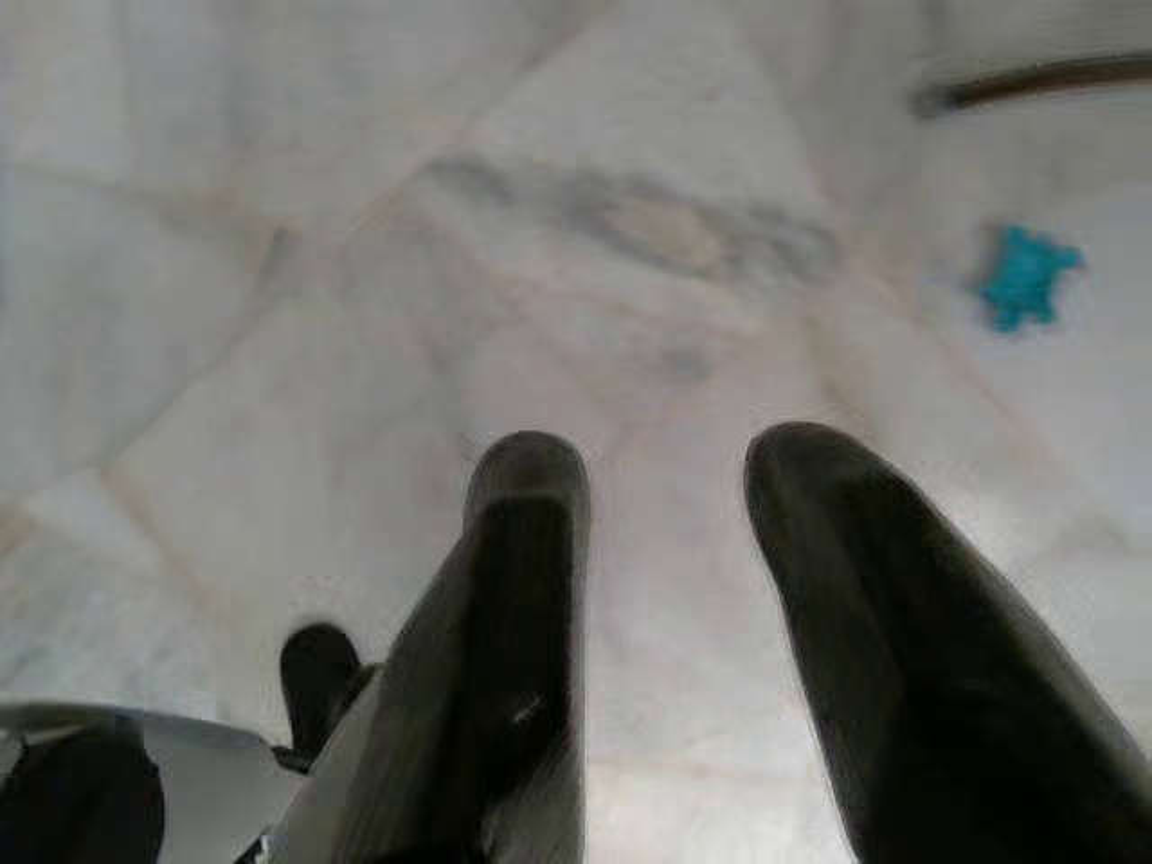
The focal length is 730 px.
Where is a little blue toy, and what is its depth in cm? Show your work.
Position in the image: (1030, 265)
Endpoints: (1011, 331), (1045, 237)
Span in the image = √((1045 − 1011)² + (331 − 237)²) = 100 px
Physical span ≈ 8.5 cm
Depth = focal length × physical span / span in the image = 730 × 8.5 / 100 = 62.0 cm
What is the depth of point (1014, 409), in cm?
61.5
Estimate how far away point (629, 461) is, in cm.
62.6
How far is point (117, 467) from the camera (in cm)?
64.4
